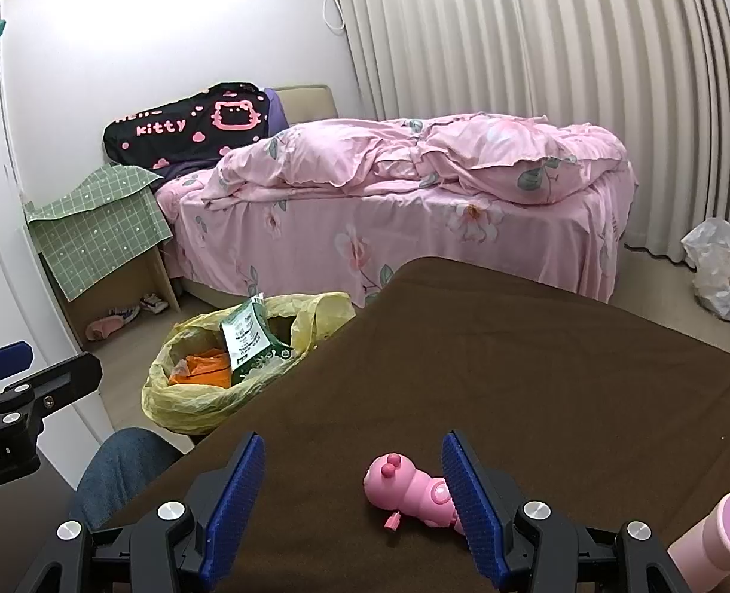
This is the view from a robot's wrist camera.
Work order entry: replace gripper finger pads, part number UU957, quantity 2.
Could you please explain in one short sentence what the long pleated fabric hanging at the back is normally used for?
It is normally used to cover a window, blocking light and giving privacy.
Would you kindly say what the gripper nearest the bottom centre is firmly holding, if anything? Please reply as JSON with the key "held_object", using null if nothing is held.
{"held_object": null}
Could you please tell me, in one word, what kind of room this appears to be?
Bedroom
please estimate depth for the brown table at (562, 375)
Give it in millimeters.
around 319 mm
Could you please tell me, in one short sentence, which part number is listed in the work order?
The part number listed is UU957.
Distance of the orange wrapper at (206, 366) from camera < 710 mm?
yes
